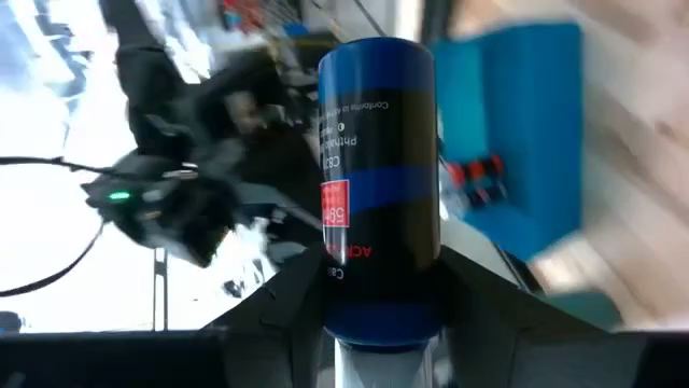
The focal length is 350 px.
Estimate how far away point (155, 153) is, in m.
0.286
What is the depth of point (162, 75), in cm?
28.9
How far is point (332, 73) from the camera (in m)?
0.093
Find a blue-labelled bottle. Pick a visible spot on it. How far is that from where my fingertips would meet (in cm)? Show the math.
Where the fingertips would meet: pixel (379, 258), depth: about 11.0 cm
Blue-labelled bottle: pixel (377, 79), depth: about 8.7 cm
Ahead = object depth - fingertip depth = 8.7 - 11.0 = -2.3 cm
Right of the fingertips: about -0.3 cm
Down from the fingertips: about -4.9 cm
Total distance = sqrt(ahead^2 + right^2 + down^2) = sqrt((-2.3)^2 + (-0.3)^2 + (-4.9)^2) = 5.4 cm
